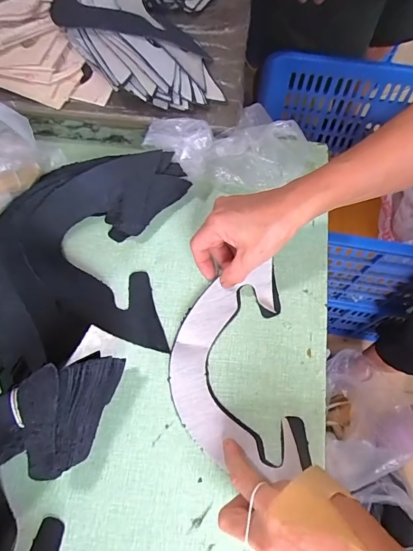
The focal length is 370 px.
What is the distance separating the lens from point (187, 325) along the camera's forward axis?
376 millimetres

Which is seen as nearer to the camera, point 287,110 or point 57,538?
point 57,538

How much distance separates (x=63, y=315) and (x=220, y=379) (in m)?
0.17

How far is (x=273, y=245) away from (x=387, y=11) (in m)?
0.67

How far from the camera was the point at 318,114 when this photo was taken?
2.740 feet

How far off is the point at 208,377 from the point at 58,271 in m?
0.19

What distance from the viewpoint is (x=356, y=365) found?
0.88 m

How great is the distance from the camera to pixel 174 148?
16.47 inches

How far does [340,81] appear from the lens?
74.6 centimetres

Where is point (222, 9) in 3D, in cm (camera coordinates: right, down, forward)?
(2.2, -36.2, 49.1)

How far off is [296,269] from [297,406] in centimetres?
14.2

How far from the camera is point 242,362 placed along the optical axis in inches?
14.39

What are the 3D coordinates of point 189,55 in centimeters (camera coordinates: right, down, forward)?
(-2.0, -26.2, 43.2)

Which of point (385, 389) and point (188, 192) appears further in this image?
point (385, 389)

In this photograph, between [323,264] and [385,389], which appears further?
[385,389]

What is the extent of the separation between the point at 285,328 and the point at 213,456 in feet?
0.46

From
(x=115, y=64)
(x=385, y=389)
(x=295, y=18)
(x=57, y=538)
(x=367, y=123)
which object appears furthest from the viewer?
(x=385, y=389)

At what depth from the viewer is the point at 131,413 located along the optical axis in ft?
1.15

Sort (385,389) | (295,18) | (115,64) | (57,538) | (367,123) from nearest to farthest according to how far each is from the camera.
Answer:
(57,538) < (115,64) < (295,18) < (367,123) < (385,389)

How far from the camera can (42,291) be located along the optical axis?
359 millimetres

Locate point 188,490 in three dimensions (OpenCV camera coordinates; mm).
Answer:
(-16, 191, 327)

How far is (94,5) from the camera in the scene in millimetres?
421

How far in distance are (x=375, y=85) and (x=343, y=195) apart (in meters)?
0.57
